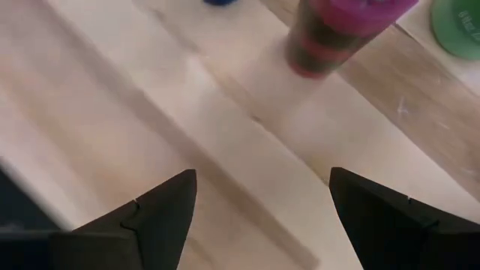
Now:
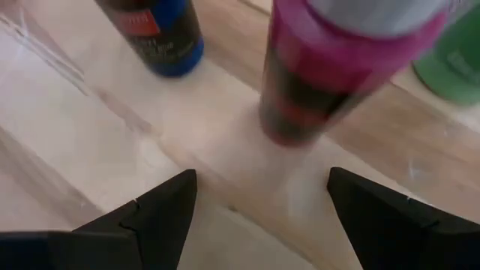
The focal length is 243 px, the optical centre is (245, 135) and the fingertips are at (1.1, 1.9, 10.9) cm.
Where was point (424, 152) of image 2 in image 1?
[414, 95]
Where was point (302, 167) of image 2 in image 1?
[314, 96]
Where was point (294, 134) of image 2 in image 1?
[311, 67]
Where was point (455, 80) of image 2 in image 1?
[459, 36]
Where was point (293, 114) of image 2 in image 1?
[313, 50]
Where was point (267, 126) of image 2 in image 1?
[291, 58]
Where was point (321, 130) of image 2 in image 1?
[333, 66]
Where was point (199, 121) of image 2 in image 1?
[237, 46]
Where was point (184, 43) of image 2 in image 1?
out of view
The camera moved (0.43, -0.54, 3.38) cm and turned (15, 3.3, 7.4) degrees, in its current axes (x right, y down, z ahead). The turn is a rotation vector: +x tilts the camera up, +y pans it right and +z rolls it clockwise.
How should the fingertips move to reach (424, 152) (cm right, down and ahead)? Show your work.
In image 1: (414, 95)
Lens distortion: small
With the camera's turn undone = (414, 95) rotated by (-15, -3.3, -7.4) degrees = (389, 140)
Disparity in x = 389 − 424 = -35 px
Pixels from centre = 389 − 245 = 144 px
Depth = (focal length × move right − pixels from centre × move ahead) ÷ disparity = (243 × 0.43 − 144 × 3.38) ÷ (-35) = (104.49 − 486.72) ÷ (-35) = -382.23 ÷ (-35) = 10.9 cm
Right of the camera = (x − centre x) × depth ÷ focal length = (424 − 245) × 10.9 ÷ 243 = 8.0 cm
Down from the camera = (y − centre y) × depth ÷ focal length = (152 − 135) × 10.9 ÷ 243 = 0.8 cm
From the fingertips = (right, down, depth) − fingertips = (8.0, 0.8, 10.9) − (1.1, 1.9, 10.9) = (6.9, -1.1, 0.0) cm
If I closed now, would that point be between the fingertips? no
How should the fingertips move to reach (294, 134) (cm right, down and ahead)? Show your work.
In image 1: (311, 67)
Lens distortion: small
With the camera's turn undone = (311, 67) rotated by (-15, -3.3, -7.4) degrees = (289, 126)
Disparity in y = 126 − 134 = -8 px, too small to triangulate
Estimated depth ≈ 9.3 cm
Right of the camera = (x − centre x) × depth ÷ focal length = (294 − 245) × 9.3 ÷ 243 = 1.9 cm
Down from the camera = (y − centre y) × depth ÷ focal length = (134 − 135) × 9.3 ÷ 243 = 0.0 cm
From the fingertips = (right, down, depth) − fingertips = (1.9, 0.0, 9.3) − (1.1, 1.9, 10.9) = (0.8, -1.9, -1.6) cm
If I closed now, would that point be between the fingertips? no
